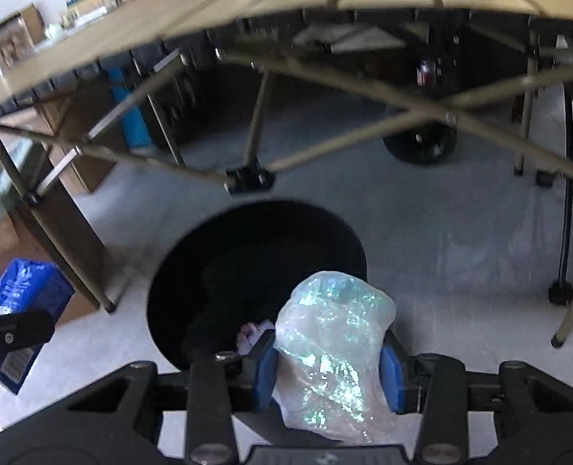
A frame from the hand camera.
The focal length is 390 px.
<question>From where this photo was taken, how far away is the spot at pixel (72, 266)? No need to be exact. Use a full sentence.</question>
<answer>The spot at pixel (72, 266) sits 0.65 m from the camera.</answer>
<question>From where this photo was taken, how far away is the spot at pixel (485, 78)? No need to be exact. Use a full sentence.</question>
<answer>The spot at pixel (485, 78) sits 0.80 m from the camera.</answer>
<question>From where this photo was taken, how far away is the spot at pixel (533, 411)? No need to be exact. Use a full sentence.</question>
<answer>The spot at pixel (533, 411) sits 0.06 m from the camera.</answer>
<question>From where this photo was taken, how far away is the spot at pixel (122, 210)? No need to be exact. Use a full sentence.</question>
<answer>The spot at pixel (122, 210) sits 1.00 m from the camera.</answer>
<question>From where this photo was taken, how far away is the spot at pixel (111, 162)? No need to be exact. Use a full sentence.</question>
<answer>The spot at pixel (111, 162) sits 1.18 m from the camera.</answer>
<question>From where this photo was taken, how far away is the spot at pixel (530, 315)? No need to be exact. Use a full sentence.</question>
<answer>The spot at pixel (530, 315) sits 0.54 m from the camera.</answer>
